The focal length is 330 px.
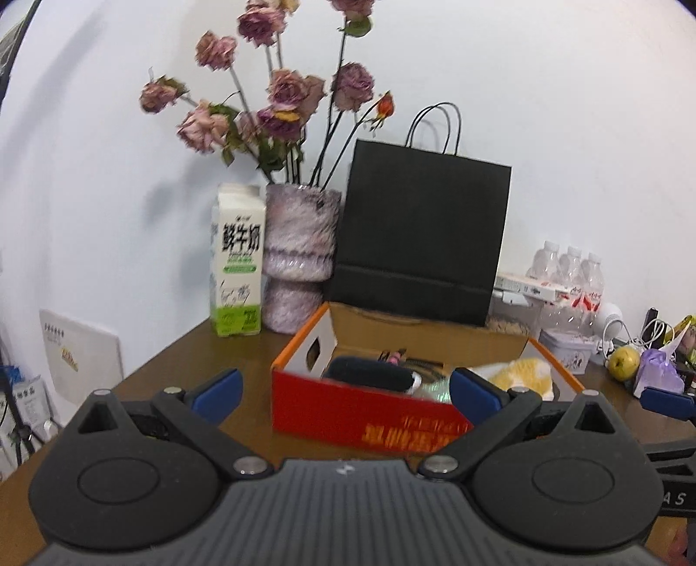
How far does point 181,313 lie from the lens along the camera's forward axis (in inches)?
26.04

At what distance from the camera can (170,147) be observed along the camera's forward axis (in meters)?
0.581

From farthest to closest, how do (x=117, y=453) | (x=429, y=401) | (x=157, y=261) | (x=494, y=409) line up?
(x=157, y=261) > (x=429, y=401) > (x=494, y=409) > (x=117, y=453)

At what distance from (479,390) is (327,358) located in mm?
341

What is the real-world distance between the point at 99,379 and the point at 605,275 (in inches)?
53.15

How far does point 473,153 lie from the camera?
1.768ft

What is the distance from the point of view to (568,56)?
450 millimetres

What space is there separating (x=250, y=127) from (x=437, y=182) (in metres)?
0.309

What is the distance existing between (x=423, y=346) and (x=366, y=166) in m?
0.284

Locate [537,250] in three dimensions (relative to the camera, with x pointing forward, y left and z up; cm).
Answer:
(56.5, -38.2, 8.0)

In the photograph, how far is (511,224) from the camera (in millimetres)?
560

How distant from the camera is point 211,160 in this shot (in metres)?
0.583

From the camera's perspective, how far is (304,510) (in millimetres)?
46

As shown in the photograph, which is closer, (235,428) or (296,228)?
(235,428)

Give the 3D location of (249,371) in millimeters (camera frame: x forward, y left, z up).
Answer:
(390, 122, -103)

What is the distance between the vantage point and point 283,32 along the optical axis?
1.662 ft

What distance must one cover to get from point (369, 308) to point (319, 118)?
0.364m

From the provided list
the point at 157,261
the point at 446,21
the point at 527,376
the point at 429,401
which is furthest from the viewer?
the point at 157,261

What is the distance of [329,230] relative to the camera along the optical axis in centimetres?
50.2

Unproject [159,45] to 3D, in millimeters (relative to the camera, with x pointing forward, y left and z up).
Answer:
(521, 455, 599)

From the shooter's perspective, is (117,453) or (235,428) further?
(235,428)

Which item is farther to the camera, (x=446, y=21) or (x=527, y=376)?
(x=446, y=21)

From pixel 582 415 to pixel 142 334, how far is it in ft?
2.773
